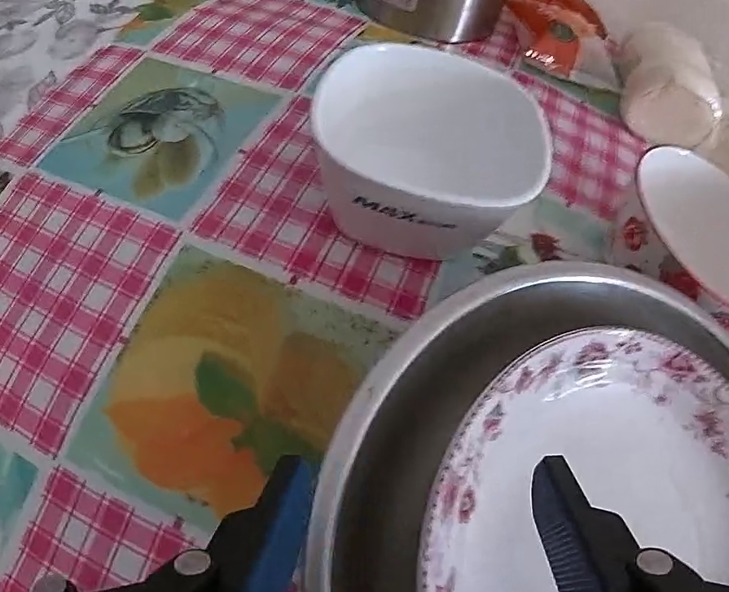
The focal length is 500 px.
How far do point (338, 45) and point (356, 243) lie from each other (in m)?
0.180

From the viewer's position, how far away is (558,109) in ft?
1.107

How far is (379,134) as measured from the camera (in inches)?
10.81

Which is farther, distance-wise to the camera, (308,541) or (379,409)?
(379,409)

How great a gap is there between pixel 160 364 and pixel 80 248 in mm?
81

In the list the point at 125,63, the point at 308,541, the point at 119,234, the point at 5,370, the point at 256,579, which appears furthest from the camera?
the point at 125,63

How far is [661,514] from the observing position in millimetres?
174

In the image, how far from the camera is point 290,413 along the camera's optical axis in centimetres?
20.2

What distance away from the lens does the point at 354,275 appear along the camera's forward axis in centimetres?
24.0

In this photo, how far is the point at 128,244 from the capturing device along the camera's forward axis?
0.756 ft

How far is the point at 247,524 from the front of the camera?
0.084 m

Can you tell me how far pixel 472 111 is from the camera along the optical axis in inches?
9.97

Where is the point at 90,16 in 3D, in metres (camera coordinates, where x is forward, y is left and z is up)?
(0.334, 0.239, 0.242)

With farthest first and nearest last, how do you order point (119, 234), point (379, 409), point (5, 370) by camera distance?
point (119, 234), point (5, 370), point (379, 409)

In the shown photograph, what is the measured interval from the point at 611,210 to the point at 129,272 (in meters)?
0.284

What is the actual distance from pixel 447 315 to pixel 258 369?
91 mm

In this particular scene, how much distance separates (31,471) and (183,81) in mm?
249

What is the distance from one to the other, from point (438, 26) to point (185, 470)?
13.94 inches

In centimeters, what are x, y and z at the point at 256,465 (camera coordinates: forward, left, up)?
(18.9, 4.4, -6.7)

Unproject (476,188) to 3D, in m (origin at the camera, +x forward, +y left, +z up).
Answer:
(0.266, -0.060, 0.060)

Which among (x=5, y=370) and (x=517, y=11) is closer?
(x=5, y=370)

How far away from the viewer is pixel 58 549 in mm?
156

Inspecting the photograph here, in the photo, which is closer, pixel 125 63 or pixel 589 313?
pixel 589 313
